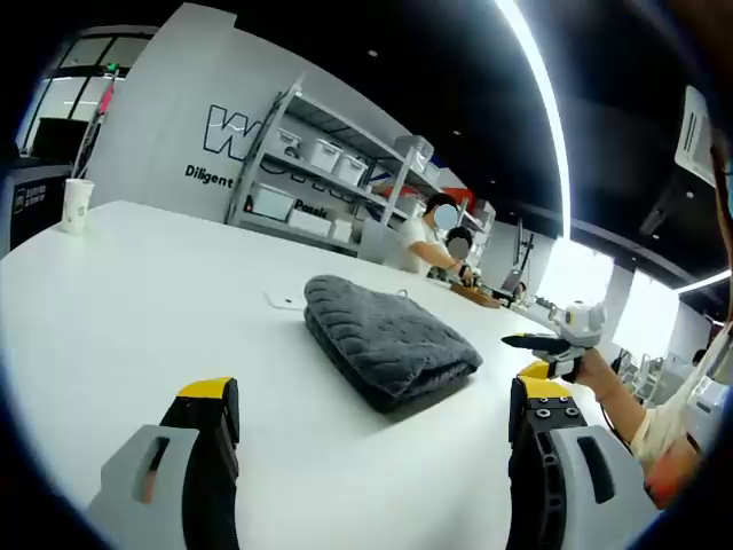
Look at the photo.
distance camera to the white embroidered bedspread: No white embroidered bedspread in this image.
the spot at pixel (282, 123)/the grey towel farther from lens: The spot at pixel (282, 123).
